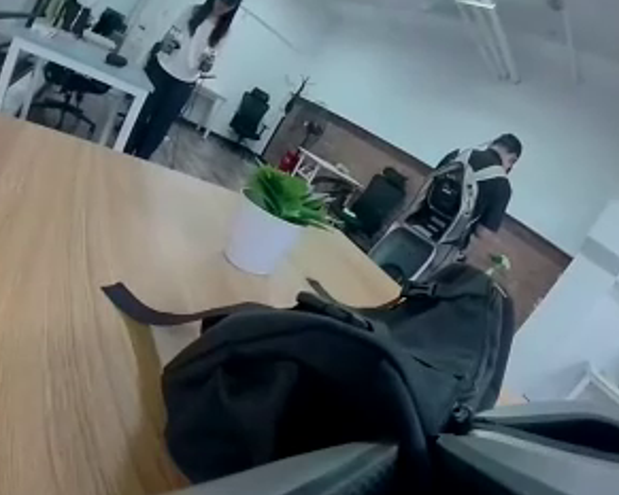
Input: Tell me the distance between the spot at column 517, row 22 and the spot at column 141, row 88.
[a] 2.33 m [b] 3.32 m
Output: [b]
Input: What's the straight distance from the spot at column 215, row 137 over to the spot at column 430, row 147?
[a] 7.86 m [b] 17.21 m [c] 37.72 m [d] 3.59 m
Output: [d]
Input: Looking at this photo, what's the depth of the spot at column 141, row 88?
[a] 0.86 m [b] 1.67 m
Output: [b]
Input: What depth would a depth sensor at the camera report for the spot at column 541, row 83?
[a] 2.62 m [b] 1.25 m
Output: [a]
Input: What's the range from the camera to the spot at column 539, row 20?
[a] 2.21 m [b] 1.11 m [c] 0.56 m
Output: [a]
Input: What's nearer the camera in this picture, the spot at column 454, row 41 or the spot at column 517, row 22?
[a] the spot at column 517, row 22 [b] the spot at column 454, row 41
Output: [a]
Input: What is the depth value of the spot at column 215, row 137?
[a] 10.80 m [b] 5.43 m
Output: [b]
